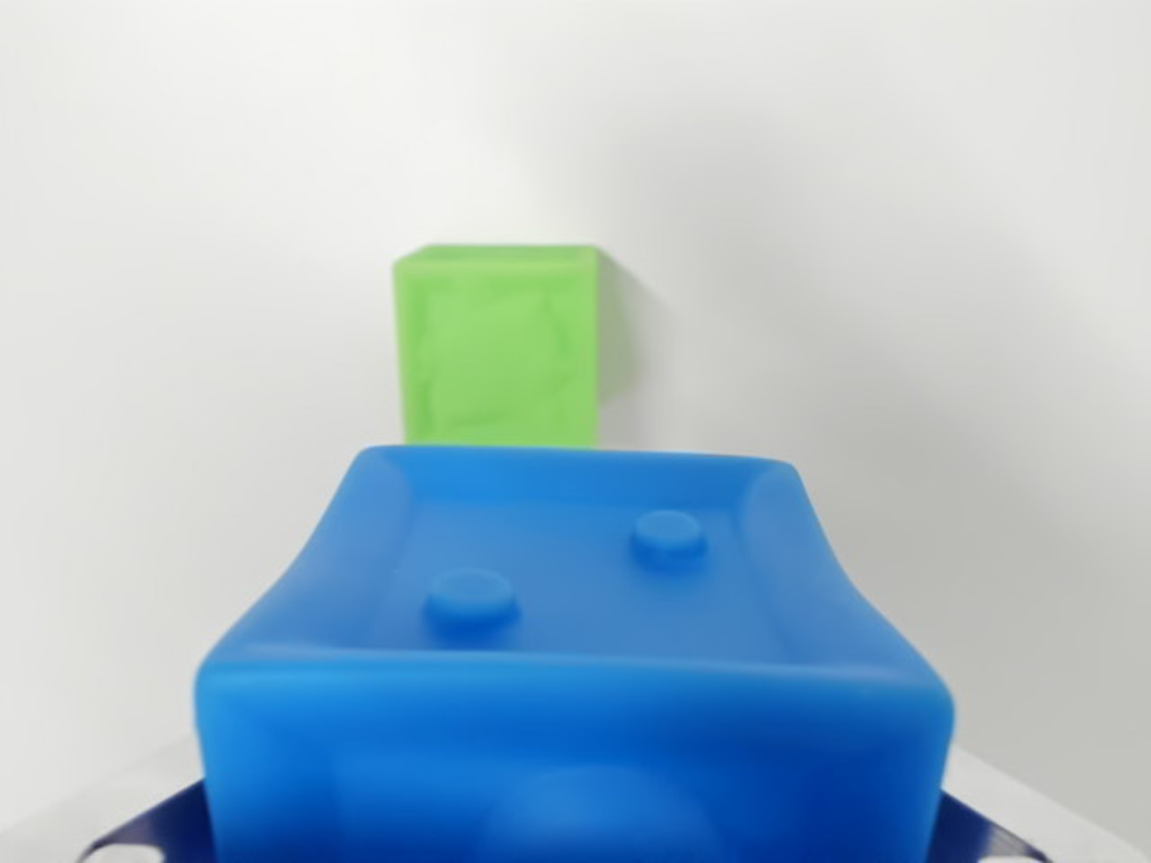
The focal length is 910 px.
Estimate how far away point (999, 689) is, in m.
0.329
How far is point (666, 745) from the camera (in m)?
0.069
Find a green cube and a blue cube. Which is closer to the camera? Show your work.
Green cube: at (493, 319), depth ≈ 24.1 cm
Blue cube: at (421, 693), depth ≈ 6.7 cm
Comparison: 6.7 < 24.1
Closer: blue cube
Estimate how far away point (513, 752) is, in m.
0.069
